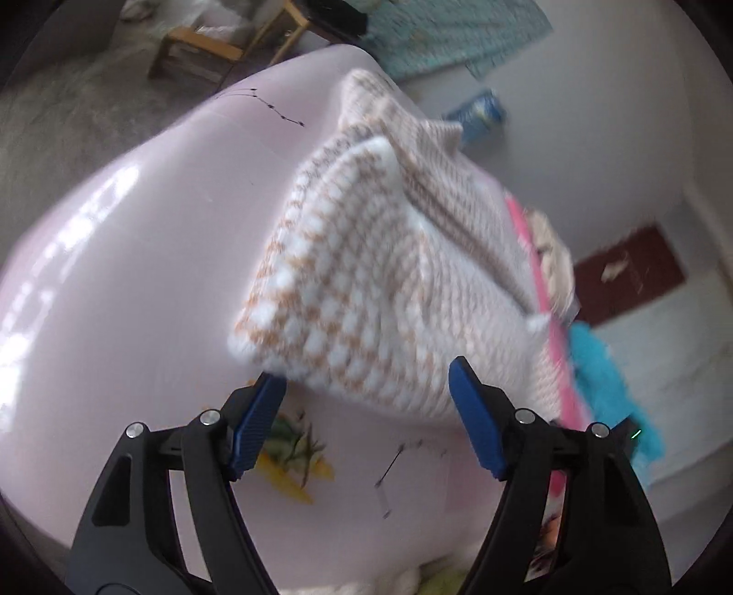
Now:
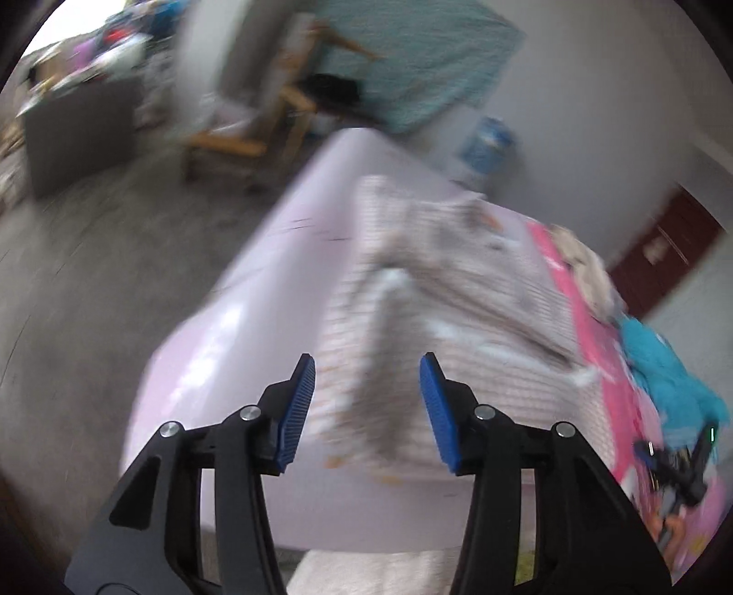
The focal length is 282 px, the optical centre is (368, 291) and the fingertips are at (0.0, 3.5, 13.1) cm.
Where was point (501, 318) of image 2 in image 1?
[474, 244]
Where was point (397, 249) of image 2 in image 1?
[379, 131]
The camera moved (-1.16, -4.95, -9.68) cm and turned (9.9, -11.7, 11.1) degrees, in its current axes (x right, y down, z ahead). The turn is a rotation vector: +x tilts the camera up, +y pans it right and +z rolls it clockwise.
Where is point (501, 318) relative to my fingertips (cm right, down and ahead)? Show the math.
Same point in image 1: (474, 244)
Lens distortion: too large to triangulate
Depth by eye ≈ 32.2 cm
Right of the camera ≈ 16.6 cm
Down from the camera ≈ 3.4 cm
From the fingertips = (right, down, depth) − fingertips = (16.6, 3.4, 32.2) − (0.0, 3.5, 13.1) = (16.6, -0.1, 19.1) cm
Between the fingers? no
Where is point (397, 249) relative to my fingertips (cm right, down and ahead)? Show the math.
Same point in image 1: (379, 131)
Lens distortion: too large to triangulate
Depth by eye ≈ 31.3 cm
Right of the camera = (x − centre x) × depth ÷ focal length = (397 − 368) × 31.3 ÷ 282 = 3.2 cm
Down from the camera = (y − centre y) × depth ÷ focal length = (249 − 291) × 31.3 ÷ 282 = -4.7 cm
From the fingertips = (right, down, depth) − fingertips = (3.2, -4.7, 31.3) − (0.0, 3.5, 13.1) = (3.2, -8.2, 18.2) cm
Between the fingers? no
